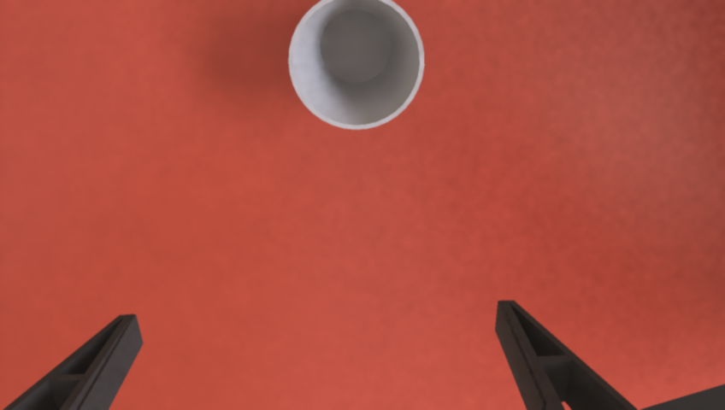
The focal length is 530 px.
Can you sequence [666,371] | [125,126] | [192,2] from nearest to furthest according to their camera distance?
[192,2] → [125,126] → [666,371]

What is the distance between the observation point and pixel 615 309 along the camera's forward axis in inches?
20.51

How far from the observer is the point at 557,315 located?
1.714ft

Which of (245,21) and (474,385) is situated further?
(474,385)

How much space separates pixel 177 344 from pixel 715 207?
1.719 feet

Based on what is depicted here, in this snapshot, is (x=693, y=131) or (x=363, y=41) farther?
(x=693, y=131)

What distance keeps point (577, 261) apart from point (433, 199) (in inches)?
6.08

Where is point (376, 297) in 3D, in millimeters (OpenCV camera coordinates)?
(14, 89, 510)

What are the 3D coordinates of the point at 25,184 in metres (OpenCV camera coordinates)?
(-0.290, -0.018, 0.455)

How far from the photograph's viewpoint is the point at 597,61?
1.384 ft

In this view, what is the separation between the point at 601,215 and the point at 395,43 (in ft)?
0.809

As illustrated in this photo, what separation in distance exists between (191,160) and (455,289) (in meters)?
0.269

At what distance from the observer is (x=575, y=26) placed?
41.1 cm

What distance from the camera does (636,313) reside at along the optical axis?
52.4 centimetres

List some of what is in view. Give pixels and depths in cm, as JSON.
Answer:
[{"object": "cup", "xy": [356, 61], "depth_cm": 41.4}]

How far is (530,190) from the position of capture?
1.531 ft

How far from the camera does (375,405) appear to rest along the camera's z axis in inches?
22.27

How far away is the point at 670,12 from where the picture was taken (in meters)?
0.408
